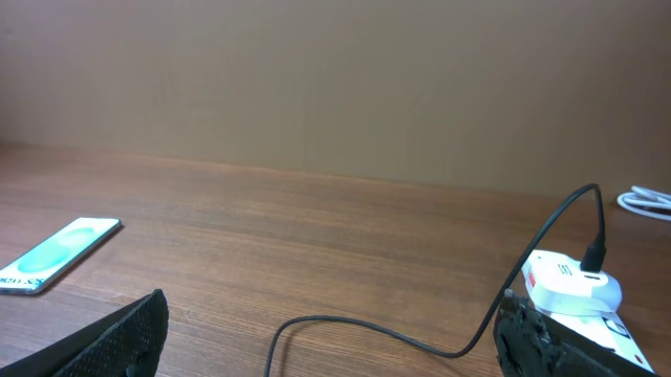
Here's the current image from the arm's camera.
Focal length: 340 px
- the phone side relative to gripper (left/right): left
- the phone camera depth (cm): 37.7
